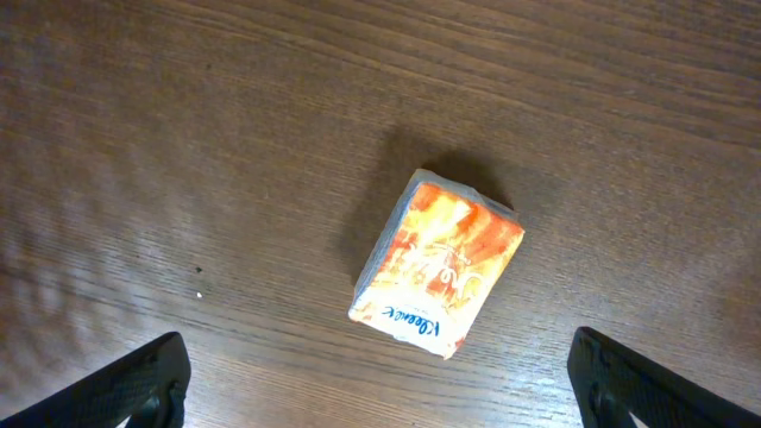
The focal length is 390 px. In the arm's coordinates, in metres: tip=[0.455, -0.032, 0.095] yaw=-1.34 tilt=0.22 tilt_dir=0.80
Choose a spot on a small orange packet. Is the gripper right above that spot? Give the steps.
Small orange packet: pixel (447, 244)
Spot straight below the gripper: (400, 245)
Gap right in the image ~ 0.020 m
Gap up in the image ~ 0.001 m
Image right, in the arm's axes = (cos(yaw), sin(yaw)) = (cos(-1.34), sin(-1.34)) = (0.229, -0.973)
Image up, in the arm's axes = (-sin(yaw), cos(yaw)) = (0.973, 0.229)
Move = gap right * image right + gap up * image up = 0.020 * (0.229, -0.973) + 0.001 * (0.973, 0.229) = (0.006, -0.019) m
New position = tip + move = (0.455, -0.032) + (0.006, -0.019) = (0.461, -0.051) m
Distance to move = sqrt(0.006**2 + (-0.019)**2) = 0.01992 m
Lined up (within 0.02 m)? 0.01992 < 0.02, so yes
